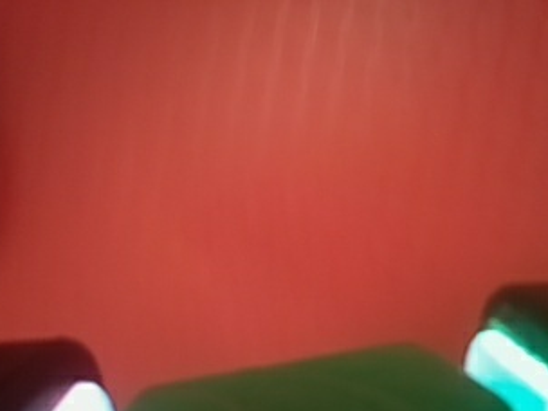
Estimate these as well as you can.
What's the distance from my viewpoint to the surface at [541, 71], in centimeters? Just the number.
15.5
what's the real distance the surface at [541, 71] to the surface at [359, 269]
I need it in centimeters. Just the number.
7.3
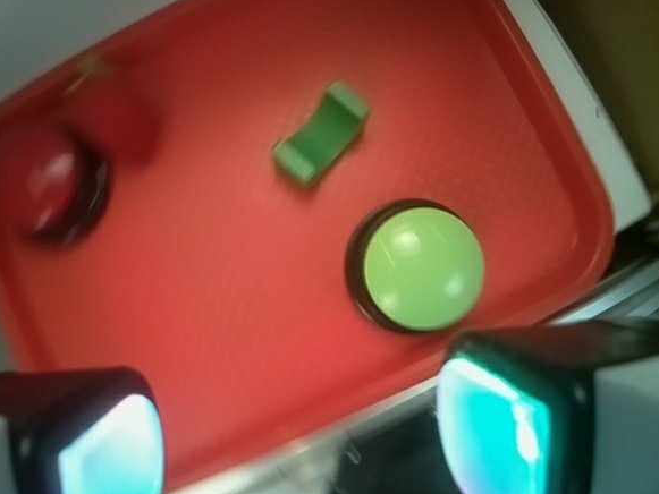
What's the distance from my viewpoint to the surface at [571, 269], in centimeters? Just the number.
25.3
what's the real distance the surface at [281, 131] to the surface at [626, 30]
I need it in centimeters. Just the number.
25.1
